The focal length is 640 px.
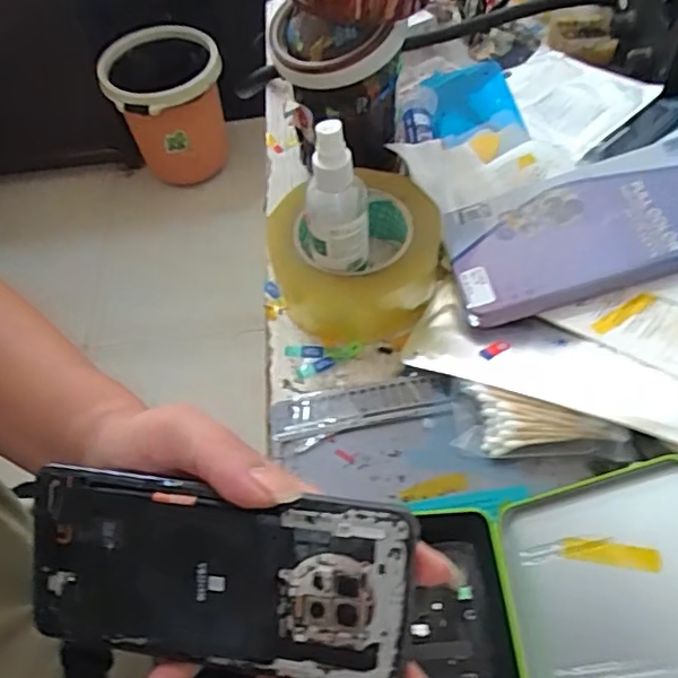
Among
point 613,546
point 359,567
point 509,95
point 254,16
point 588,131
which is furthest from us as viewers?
point 254,16

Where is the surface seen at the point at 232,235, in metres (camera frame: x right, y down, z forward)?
(-0.264, -0.256, 1.590)

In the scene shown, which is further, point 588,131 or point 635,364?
point 588,131

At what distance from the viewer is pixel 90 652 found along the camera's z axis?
1.278 feet

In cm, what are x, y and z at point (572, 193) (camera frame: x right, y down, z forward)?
(15.8, -9.8, 43.6)

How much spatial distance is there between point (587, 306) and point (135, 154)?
1461 millimetres

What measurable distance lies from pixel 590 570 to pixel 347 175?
0.242m

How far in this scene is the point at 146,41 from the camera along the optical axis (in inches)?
58.89

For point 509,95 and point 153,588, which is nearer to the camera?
point 153,588

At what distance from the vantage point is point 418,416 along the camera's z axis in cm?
39.6

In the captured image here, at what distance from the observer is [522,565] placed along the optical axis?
33.2 centimetres

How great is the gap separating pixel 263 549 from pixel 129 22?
1.579m

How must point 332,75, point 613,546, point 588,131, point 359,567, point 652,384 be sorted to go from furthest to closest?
point 588,131 → point 332,75 → point 652,384 → point 613,546 → point 359,567

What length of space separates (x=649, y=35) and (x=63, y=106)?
1.417m

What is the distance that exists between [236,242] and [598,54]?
1.110 m

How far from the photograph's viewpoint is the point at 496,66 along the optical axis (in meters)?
0.573

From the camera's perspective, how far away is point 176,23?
1491 millimetres

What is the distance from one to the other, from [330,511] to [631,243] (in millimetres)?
270

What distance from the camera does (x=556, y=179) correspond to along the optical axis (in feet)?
1.477

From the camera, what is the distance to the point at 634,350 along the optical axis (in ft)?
1.239

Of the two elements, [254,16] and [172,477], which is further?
[254,16]

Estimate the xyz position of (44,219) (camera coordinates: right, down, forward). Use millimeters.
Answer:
(-765, -310, 1671)

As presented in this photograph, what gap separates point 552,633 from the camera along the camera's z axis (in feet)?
1.018
